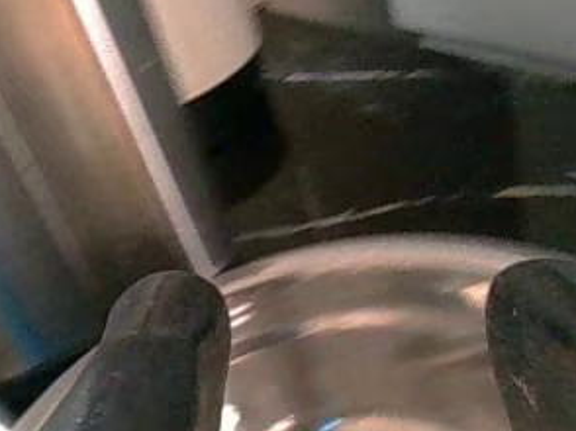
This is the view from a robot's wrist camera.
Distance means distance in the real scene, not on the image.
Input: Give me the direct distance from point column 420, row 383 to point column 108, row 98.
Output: About 12.6cm apart.
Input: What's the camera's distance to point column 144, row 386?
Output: That's 6.6cm.
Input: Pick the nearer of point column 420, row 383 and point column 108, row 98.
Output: Point column 420, row 383.
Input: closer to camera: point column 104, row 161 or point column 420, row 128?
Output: Pretty sure it's point column 104, row 161.
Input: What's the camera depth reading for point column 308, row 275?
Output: Close to 18.5cm.
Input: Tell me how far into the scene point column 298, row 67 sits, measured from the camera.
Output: Estimated at 42.6cm.
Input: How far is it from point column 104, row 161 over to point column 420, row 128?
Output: 15.4cm or so.
